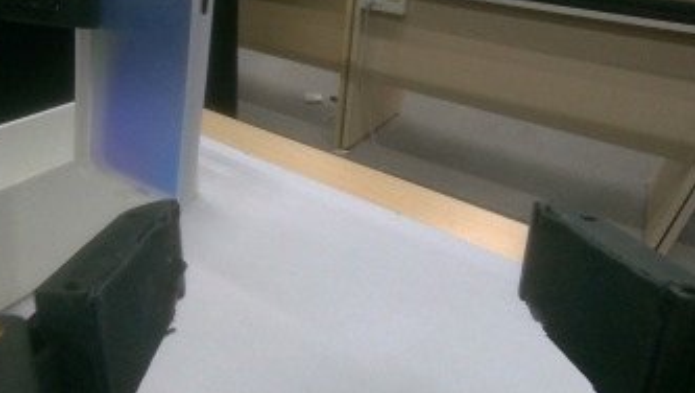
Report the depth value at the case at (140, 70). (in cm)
About 20.3 cm.

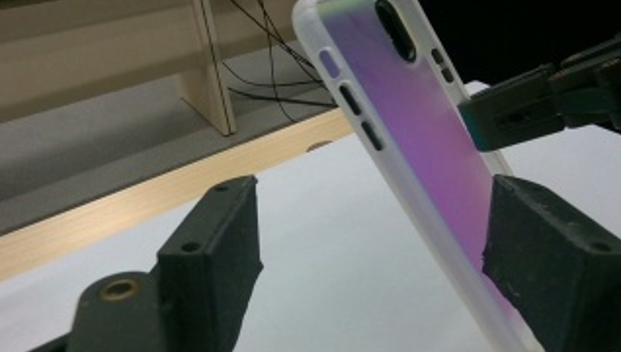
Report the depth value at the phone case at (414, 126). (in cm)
About 14.9 cm.

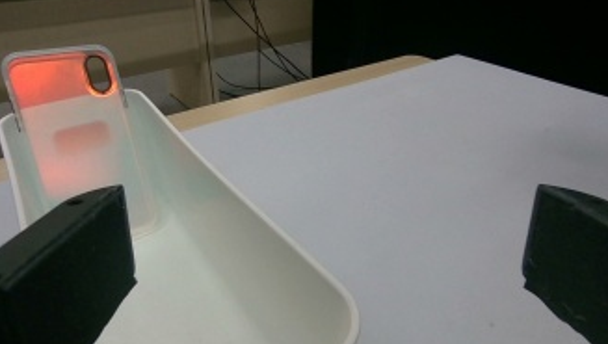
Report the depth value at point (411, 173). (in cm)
About 40.0 cm.

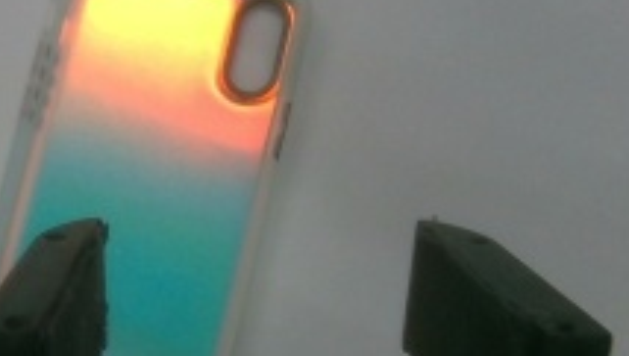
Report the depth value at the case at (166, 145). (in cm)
About 18.1 cm.

